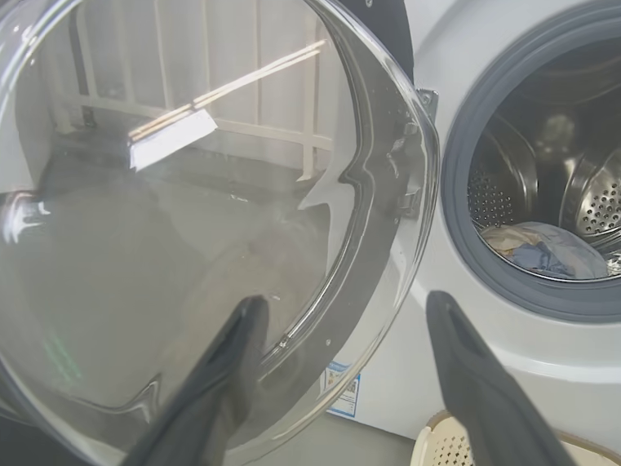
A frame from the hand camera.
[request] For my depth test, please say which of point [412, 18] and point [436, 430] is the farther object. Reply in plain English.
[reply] Between point [412, 18] and point [436, 430], the more distant from the lens is point [436, 430].
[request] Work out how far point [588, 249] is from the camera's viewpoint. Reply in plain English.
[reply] From where the picture was taken, point [588, 249] is about 538 mm away.
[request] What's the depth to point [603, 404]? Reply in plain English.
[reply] The distance between the lens and point [603, 404] is 430 mm.
